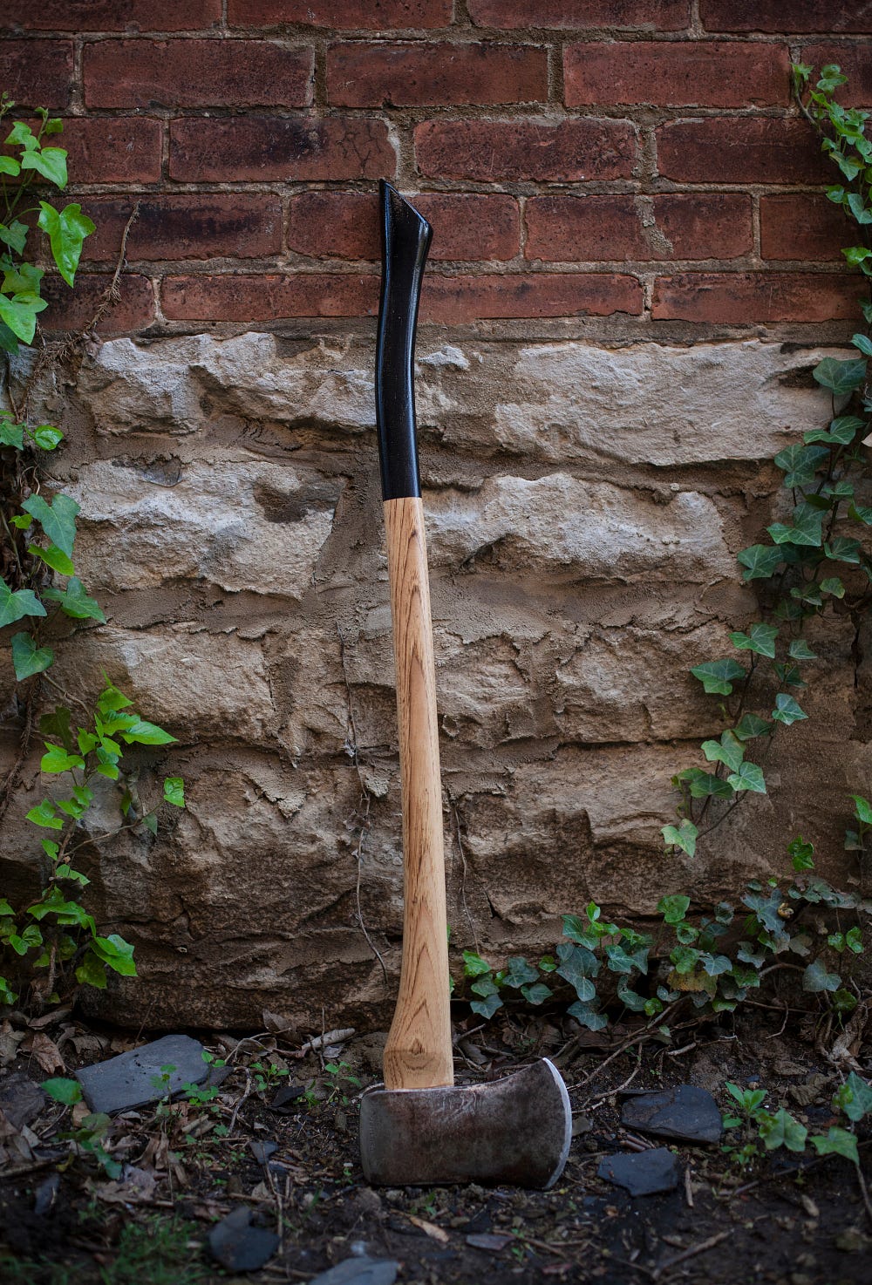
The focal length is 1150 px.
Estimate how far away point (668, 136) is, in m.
1.070
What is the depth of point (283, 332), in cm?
106.6
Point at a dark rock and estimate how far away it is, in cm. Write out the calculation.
Position in the image: (144, 1075)
Edge pixels: (84, 1092), (202, 1057)
Size in the image = √((202 − 84)² + (1092 − 1057)²) = 123 px
True size ≈ 11.1 cm
Depth = focal length × true size ÷ size in the image = 1150 × 11.1 ÷ 123 = 103.8 cm
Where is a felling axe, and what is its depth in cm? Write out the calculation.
Position in the image: (422, 1016)
Edge pixels: (384, 183), (460, 1177)
Size in the image = √((460 − 384)² + (1177 − 183)²) = 997 px
True size ≈ 83.1 cm
Depth = focal length × true size ÷ size in the image = 1150 × 83.1 ÷ 997 = 95.9 cm
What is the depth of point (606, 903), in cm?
111.5
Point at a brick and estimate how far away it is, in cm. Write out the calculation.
Position in the image: (677, 73)
Edge pixels: (563, 73), (787, 73)
Size in the image = 787 − 563 = 224 px
True size ≈ 20.8 cm
Depth = focal length × true size ÷ size in the image = 1150 × 20.8 ÷ 224 = 106.8 cm
